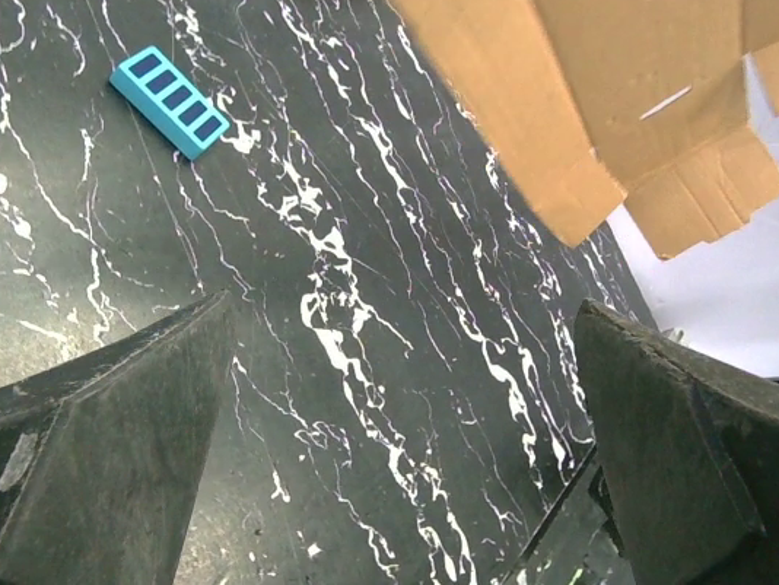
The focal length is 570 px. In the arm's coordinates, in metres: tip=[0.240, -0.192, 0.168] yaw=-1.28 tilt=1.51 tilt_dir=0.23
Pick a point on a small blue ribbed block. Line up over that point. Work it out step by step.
Small blue ribbed block: pixel (148, 80)
Where the gripper would land: (135, 431)
Error right in the image ≈ -0.049 m (as if seen from straight overhead; perspective puts the point's pixel right of the landing spot)
Error up in the image ≈ 0.164 m
Image right, in the arm's axes = (cos(yaw), sin(yaw)) = (cos(-1.28), sin(-1.28)) = (0.287, -0.958)
Image up, in the arm's axes = (-sin(yaw), cos(yaw)) = (0.958, 0.287)
Move = error right × image right + error up × image up = -0.049 × (0.287, -0.958) + 0.164 × (0.958, 0.287) = (0.143, 0.094) m
Target = tip + move = (0.240, -0.192) + (0.143, 0.094) = (0.383, -0.098) m
Length of the move = √(0.143² + 0.094²) = 0.171 m
Lined up before moving (within 0.02 m)? 0.171 ≥ 0.02, so no
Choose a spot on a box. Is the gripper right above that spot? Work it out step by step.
Box: pixel (591, 16)
Where the gripper would land: (135, 431)
Error right in the image ≈ 0.072 m
Error up in the image ≈ 0.161 m
Image right, in the arm's axes = (cos(yaw), sin(yaw)) = (cos(-1.28), sin(-1.28)) = (0.287, -0.958)
Image up, in the arm's axes = (-sin(yaw), cos(yaw)) = (0.958, 0.287)
Move = error right × image right + error up × image up = 0.072 × (0.287, -0.958) + 0.161 × (0.958, 0.287) = (0.175, -0.023) m
Target = tip + move = (0.240, -0.192) + (0.175, -0.023) = (0.415, -0.215) m
Length of the move = √(0.175² + (-0.023)²) = 0.177 m
Lined up (within 0.02 m)? 0.177 ≥ 0.02, so no
